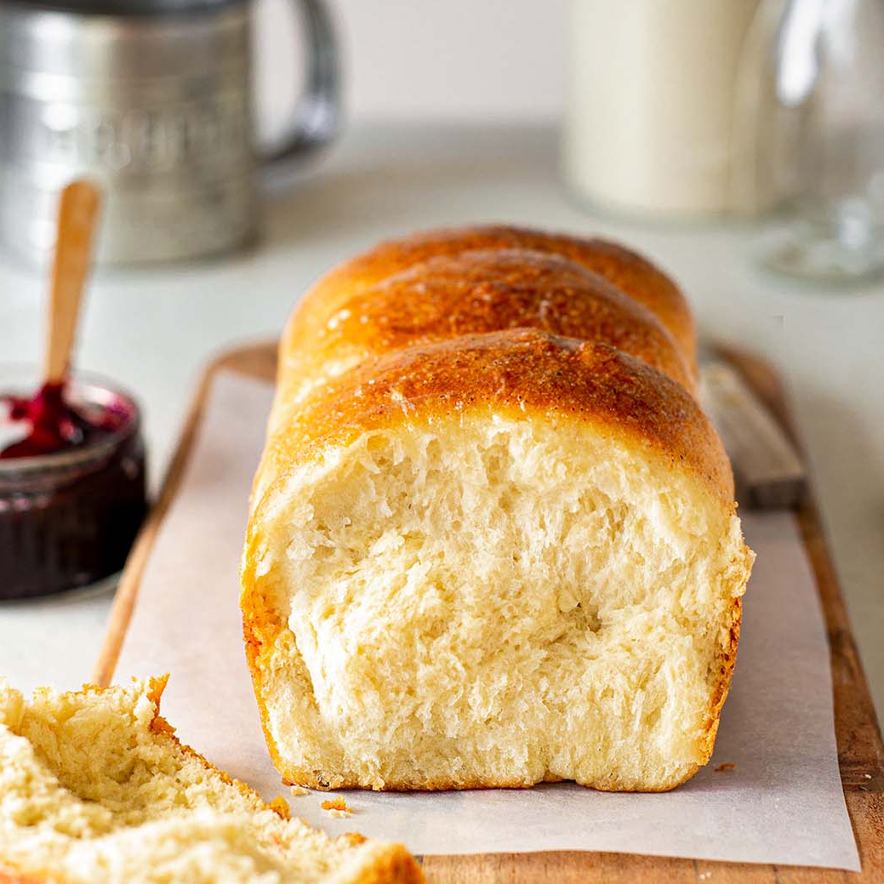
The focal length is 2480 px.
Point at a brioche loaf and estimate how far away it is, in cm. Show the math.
Location: (490, 531)
Opposite edges: (463, 232), (509, 784)
Size in the image = √((509 − 463)² + (784 − 232)²) = 554 px
True size ≈ 13.0 cm
Distance = focal length × true size ÷ size in the image = 2480 × 13.0 ÷ 554 = 58.2 cm
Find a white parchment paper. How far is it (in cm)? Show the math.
Location: (544, 818)
Opposite edges: (141, 598), (841, 792)
Size in the image = √((841 − 141)² + (792 − 598)²) = 726 px
True size ≈ 17.8 cm
Distance = focal length × true size ÷ size in the image = 2480 × 17.8 ÷ 726 = 60.8 cm
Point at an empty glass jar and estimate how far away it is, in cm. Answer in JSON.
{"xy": [833, 99], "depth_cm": 92.4}
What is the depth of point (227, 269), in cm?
98.0
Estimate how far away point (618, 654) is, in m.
0.581
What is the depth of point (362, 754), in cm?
58.4
